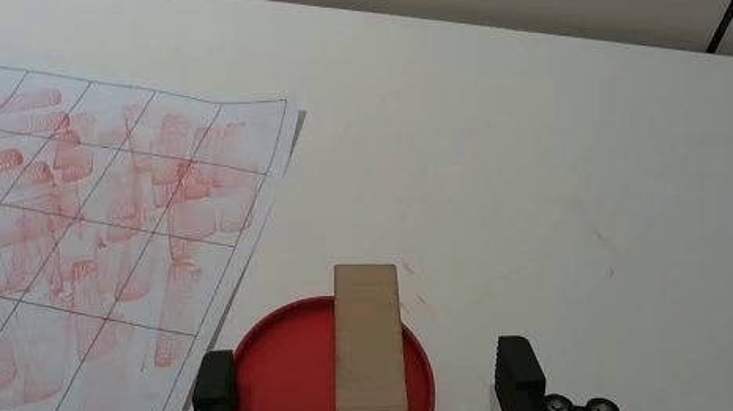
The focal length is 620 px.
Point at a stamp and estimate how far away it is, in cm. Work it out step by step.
Position in the image: (366, 359)
Opposite edges: (336, 360), (404, 360)
Size in the image = 404 - 336 = 68 px
Physical size ≈ 1.7 cm
Distance from the camera = focal length · physical size / size in the image = 620 · 1.7 / 68 = 15.5 cm
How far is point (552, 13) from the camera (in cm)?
31.4
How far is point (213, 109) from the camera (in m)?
0.277
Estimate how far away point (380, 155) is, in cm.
26.0
